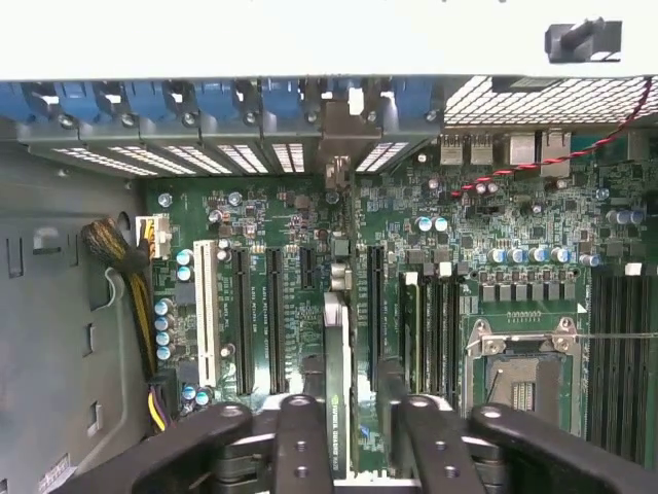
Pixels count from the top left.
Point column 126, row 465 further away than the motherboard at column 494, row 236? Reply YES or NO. NO
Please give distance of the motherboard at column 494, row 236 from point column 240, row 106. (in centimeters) Straight line: 18.2 cm.
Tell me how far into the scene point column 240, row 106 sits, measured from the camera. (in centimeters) The depth is 13.2 cm.
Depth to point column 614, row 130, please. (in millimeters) It's 225 mm away.
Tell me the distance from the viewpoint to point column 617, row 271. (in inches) The depth is 9.7 in.
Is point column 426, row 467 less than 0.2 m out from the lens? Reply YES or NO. YES
